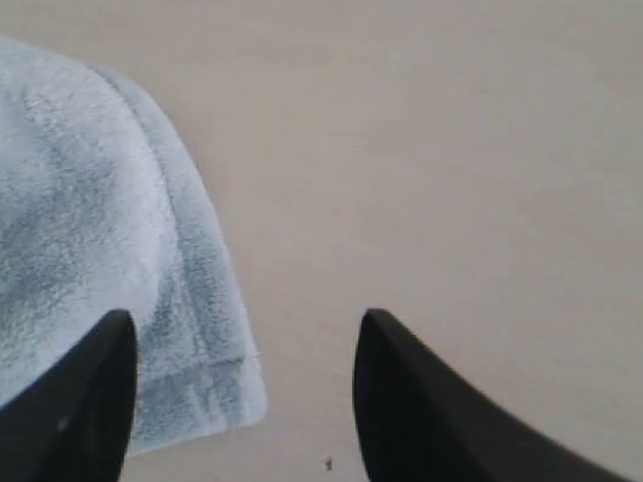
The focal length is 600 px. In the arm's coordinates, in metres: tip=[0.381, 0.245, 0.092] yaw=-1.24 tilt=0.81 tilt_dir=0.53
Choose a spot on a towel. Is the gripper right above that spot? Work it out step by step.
Towel: at (11, 206)
Spot straight below the gripper: (298, 405)
Error right in the image ≈ -0.109 m
Error up in the image ≈ 0.073 m
Image right, in the arm's axes = (cos(yaw), sin(yaw)) = (cos(-1.24), sin(-1.24)) = (0.325, -0.946)
Image up, in the arm's axes = (-sin(yaw), cos(yaw)) = (0.946, 0.325)
Move = error right * image right + error up * image up = -0.109 * (0.325, -0.946) + 0.073 * (0.946, 0.325) = (0.034, 0.127) m
Target = tip + move = (0.381, 0.245) + (0.034, 0.127) = (0.415, 0.372) m
Distance to move = sqrt(0.034^2 + 0.127^2) = 0.131 m
Lined up (within 0.02 m)? 0.131 >= 0.02, so no
